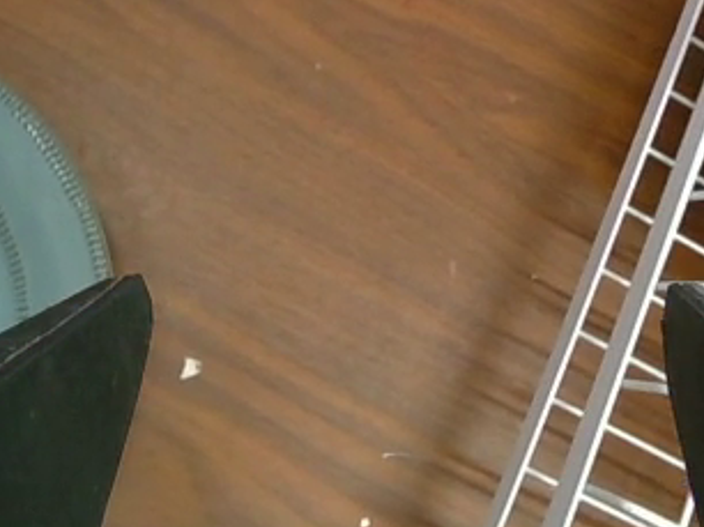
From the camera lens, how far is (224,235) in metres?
0.355

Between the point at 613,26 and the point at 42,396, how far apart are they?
1.118 ft

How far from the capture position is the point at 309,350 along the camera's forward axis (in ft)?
1.168

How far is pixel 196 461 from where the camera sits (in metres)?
0.345

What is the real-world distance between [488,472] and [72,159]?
0.201 meters

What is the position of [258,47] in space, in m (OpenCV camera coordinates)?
(-0.038, -0.088, 0.364)

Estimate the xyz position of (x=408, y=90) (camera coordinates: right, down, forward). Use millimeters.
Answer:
(24, -73, 373)

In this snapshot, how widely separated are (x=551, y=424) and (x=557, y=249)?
2.83 inches

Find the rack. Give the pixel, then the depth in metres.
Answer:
[629,318], 0.273 metres

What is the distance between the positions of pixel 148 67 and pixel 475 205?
142 millimetres

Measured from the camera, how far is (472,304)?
369mm

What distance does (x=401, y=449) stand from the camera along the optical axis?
35.8cm

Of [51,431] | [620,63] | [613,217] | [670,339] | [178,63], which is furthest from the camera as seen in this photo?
[620,63]

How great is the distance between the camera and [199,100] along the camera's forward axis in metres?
0.358

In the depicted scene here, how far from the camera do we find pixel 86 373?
0.429ft

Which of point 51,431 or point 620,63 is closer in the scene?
point 51,431

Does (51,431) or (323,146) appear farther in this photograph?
(323,146)

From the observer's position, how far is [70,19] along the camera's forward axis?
352mm
